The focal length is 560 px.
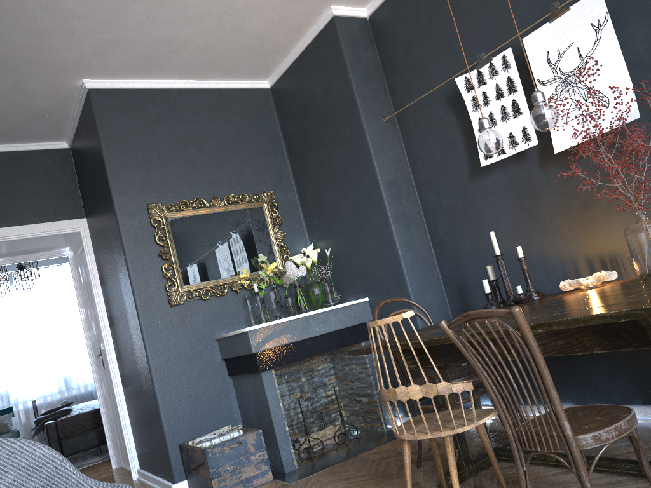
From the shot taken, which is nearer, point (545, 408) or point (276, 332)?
point (545, 408)

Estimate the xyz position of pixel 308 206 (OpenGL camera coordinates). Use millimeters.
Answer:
(-140, 384, -4681)

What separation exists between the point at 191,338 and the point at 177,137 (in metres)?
1.55

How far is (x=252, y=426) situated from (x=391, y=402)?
1.02 meters

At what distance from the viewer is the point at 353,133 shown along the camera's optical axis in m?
4.01

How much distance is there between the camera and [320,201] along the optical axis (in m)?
4.52

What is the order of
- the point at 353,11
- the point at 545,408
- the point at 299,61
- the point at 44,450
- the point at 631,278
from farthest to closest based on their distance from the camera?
the point at 299,61, the point at 353,11, the point at 631,278, the point at 44,450, the point at 545,408

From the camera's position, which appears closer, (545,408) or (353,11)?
(545,408)

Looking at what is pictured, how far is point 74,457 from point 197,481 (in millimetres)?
4245

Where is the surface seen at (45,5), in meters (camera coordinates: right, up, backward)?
(-1.58, 1.40, -3.18)

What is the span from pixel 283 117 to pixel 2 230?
8.18 ft

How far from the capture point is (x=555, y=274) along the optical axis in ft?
10.4

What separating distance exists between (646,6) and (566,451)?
6.77 ft

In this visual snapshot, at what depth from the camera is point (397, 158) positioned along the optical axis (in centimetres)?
398

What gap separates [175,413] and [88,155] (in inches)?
84.0

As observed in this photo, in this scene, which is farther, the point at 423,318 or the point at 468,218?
the point at 468,218

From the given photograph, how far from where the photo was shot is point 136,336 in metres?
4.07

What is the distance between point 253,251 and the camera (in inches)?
175

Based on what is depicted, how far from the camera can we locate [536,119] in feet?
7.65

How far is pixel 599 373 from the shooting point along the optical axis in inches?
119

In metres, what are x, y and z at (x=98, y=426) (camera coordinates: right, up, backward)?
(-2.56, -1.96, -6.35)

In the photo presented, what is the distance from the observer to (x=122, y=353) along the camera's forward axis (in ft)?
15.0

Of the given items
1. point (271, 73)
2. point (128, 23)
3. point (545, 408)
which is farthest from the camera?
point (271, 73)
